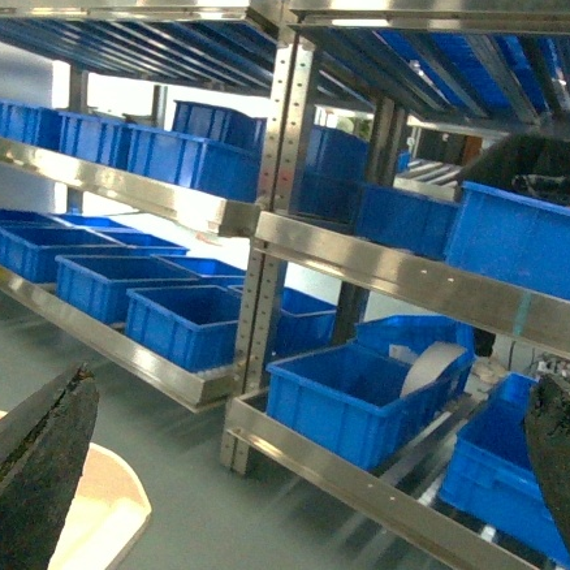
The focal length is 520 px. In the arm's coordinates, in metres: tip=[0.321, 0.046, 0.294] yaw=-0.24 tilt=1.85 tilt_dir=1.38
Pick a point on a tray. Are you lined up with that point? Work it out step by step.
Tray: pixel (116, 505)
Spot straight below the gripper: below the image
Error right in the image ≈ -0.068 m
Error up in the image ≈ 0.160 m
Image right, in the arm's axes = (cos(yaw), sin(yaw)) = (cos(-0.24), sin(-0.24)) = (0.971, -0.238)
Image up, in the arm's axes = (-sin(yaw), cos(yaw)) = (0.238, 0.971)
Move = error right · image right + error up · image up = -0.068 · (0.971, -0.238) + 0.160 · (0.238, 0.971) = (-0.028, 0.172) m
Goal = tip + move = (0.321, 0.046) + (-0.028, 0.172) = (0.293, 0.218) m
Distance to move = √((-0.028)² + 0.172²) = 0.174 m
Lined up (within 0.02 m)? 0.174 ≥ 0.02, so no
